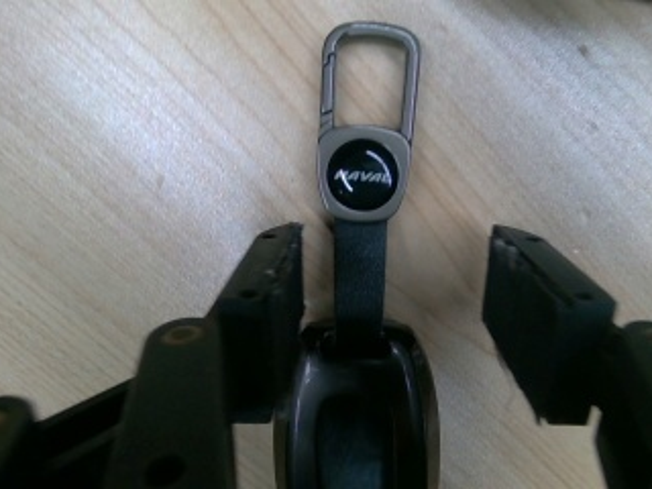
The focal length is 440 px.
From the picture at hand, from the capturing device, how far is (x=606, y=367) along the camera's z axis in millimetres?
65

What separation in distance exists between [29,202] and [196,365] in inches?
3.18

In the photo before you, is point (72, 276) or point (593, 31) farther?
point (72, 276)

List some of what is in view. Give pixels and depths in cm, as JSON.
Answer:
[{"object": "key fob", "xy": [363, 337], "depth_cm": 8.7}, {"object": "grey carabiner clip", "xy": [369, 66], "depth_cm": 10.2}]

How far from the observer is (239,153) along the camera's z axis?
0.109 metres

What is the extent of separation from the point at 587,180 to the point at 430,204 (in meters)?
0.038

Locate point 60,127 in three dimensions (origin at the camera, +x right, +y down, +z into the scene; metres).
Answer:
(-0.064, -0.028, 0.111)

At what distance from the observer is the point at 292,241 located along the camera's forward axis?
89mm

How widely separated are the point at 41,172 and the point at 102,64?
0.031 metres

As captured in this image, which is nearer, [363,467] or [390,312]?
[363,467]

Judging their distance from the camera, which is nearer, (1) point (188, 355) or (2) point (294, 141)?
(1) point (188, 355)

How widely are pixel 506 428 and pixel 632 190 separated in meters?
0.071

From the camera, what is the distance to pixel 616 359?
0.205 feet

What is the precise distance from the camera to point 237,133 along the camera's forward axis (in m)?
0.108

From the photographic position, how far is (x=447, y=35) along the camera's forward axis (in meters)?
0.099

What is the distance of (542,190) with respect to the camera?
0.104 meters

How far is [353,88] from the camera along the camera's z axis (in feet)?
0.340

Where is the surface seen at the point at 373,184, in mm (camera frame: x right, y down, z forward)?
(10, -12, 88)
